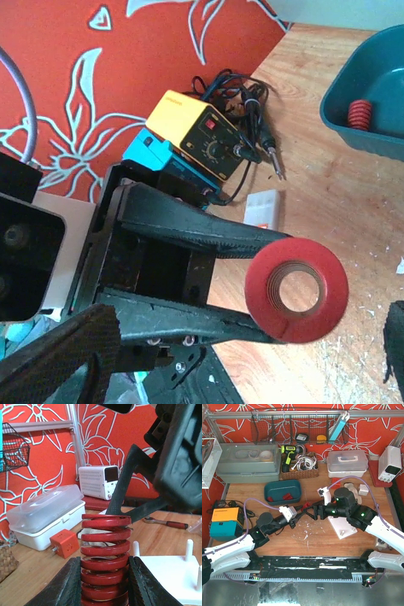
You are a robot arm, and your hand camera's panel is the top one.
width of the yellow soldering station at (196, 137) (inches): 3.2
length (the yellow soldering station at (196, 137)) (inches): 7.0
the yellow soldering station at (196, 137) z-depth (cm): 50.1
